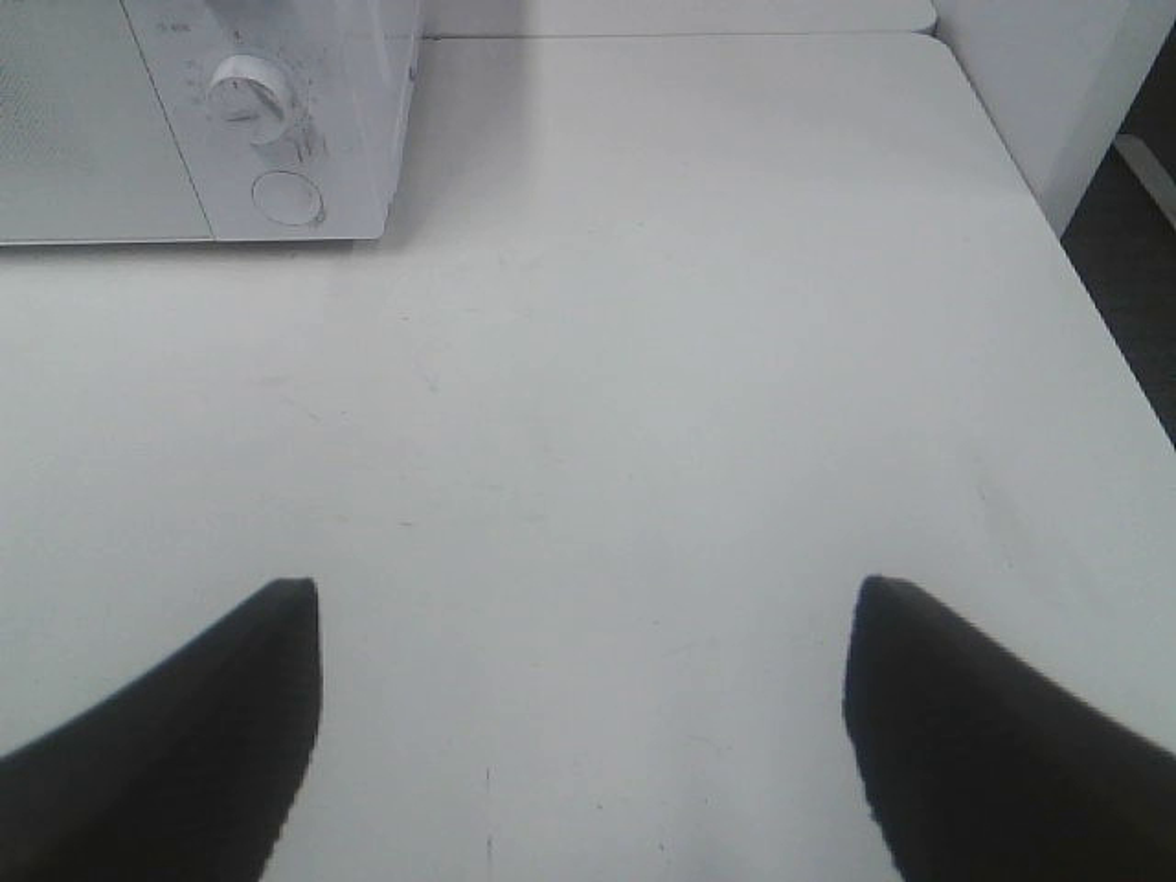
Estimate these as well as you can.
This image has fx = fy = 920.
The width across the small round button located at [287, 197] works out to 3.5cm.
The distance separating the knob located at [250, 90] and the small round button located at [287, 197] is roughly 7.5cm.
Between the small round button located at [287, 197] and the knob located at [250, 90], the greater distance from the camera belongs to the small round button.
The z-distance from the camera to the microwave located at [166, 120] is 45.1cm.
